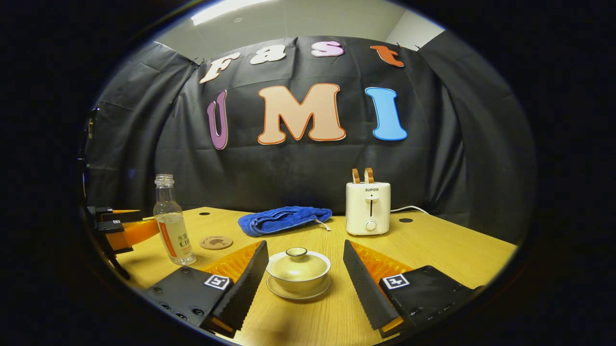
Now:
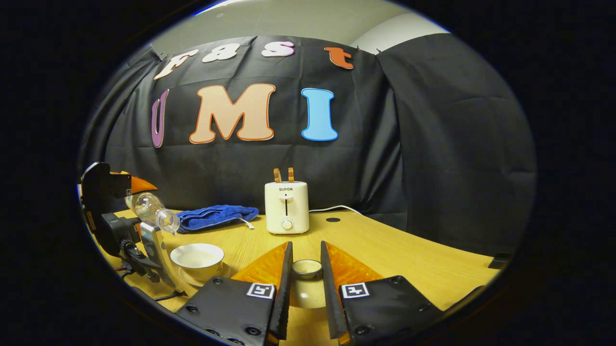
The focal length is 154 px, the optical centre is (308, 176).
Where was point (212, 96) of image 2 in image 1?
[276, 97]
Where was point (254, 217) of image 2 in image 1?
[327, 219]
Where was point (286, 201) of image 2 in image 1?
[371, 201]
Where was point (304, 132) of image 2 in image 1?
[375, 132]
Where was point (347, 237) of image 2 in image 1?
[424, 237]
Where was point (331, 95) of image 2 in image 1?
[394, 94]
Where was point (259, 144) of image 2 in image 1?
[331, 144]
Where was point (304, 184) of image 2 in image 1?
[387, 185]
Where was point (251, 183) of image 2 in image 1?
[325, 184]
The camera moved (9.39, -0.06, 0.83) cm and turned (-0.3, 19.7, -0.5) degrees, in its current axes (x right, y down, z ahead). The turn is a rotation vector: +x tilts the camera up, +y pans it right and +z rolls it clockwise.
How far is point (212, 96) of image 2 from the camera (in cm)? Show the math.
In image 1: (276, 97)
Lens distortion: too large to triangulate
Estimated depth ≈ 53.4 cm
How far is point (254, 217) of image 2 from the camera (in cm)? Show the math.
In image 1: (327, 219)
Lens distortion: too large to triangulate
Estimated depth ≈ 60.5 cm
